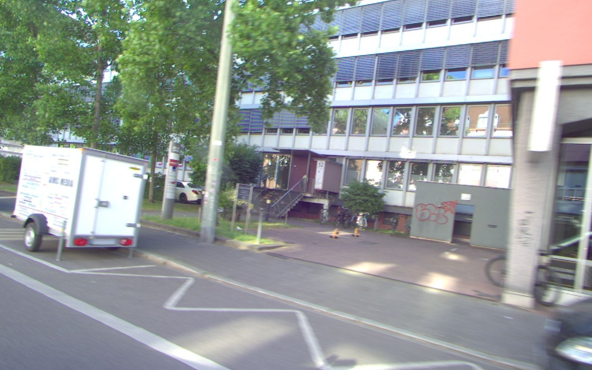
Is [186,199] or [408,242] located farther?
[186,199]

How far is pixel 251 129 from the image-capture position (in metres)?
29.7

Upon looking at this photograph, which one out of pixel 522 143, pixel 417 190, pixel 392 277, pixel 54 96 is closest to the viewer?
pixel 522 143

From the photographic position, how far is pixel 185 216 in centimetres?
1692

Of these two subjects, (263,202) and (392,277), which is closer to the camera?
(392,277)

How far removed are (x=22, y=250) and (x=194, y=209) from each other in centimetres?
1558

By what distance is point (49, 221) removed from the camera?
7071 mm

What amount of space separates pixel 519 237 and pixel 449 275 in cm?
262

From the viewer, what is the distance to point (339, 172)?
2497cm

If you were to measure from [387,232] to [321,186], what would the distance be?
4886 millimetres

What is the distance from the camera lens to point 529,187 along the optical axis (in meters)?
6.57

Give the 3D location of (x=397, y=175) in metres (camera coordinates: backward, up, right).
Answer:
(-23.46, 0.57, 6.53)

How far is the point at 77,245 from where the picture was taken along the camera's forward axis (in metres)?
6.71

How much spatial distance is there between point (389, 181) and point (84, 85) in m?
17.4

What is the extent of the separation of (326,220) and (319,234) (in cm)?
665

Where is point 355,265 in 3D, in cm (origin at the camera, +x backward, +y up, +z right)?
(-907, -195, 152)

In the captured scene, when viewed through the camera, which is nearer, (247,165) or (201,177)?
(201,177)

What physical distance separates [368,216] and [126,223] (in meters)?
16.5

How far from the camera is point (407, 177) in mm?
22900

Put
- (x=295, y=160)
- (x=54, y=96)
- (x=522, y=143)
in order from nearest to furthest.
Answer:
(x=522, y=143) → (x=54, y=96) → (x=295, y=160)

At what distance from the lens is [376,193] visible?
21718mm

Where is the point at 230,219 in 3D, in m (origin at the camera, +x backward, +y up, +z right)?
(-16.03, -1.45, -2.87)

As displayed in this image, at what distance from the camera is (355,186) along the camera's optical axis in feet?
72.6
